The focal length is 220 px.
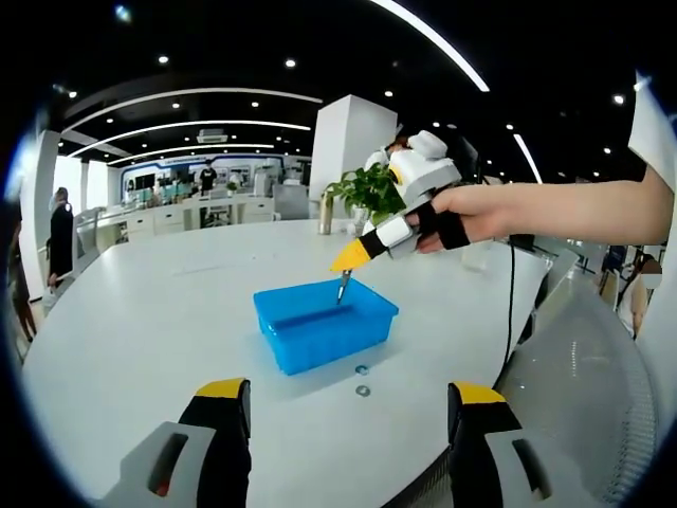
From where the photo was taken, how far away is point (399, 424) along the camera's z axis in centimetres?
18.2

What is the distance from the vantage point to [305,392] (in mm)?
213

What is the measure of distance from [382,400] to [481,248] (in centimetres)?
59.3

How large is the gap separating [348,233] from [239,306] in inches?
27.22

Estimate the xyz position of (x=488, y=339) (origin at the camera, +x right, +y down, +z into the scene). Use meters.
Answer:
(0.234, 0.110, 0.323)

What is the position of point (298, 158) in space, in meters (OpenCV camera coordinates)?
(-1.257, -2.753, 4.650)

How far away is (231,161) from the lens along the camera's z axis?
4.085m

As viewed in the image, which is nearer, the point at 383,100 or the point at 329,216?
the point at 329,216

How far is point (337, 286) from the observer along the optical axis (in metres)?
0.368

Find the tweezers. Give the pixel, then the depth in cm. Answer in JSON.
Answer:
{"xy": [345, 283], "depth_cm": 26.7}

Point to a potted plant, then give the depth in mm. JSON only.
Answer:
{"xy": [370, 189], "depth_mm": 727}

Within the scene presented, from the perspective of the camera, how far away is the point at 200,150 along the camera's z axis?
147.81 inches

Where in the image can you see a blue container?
[323, 328]

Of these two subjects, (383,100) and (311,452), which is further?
(383,100)

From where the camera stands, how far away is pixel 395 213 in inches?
28.94

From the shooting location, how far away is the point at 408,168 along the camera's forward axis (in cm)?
22.3

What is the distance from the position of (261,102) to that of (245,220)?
2317 mm

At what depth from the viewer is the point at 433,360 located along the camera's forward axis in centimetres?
27.6

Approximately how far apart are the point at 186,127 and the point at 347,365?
543.9cm

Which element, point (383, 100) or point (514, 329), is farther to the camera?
point (383, 100)
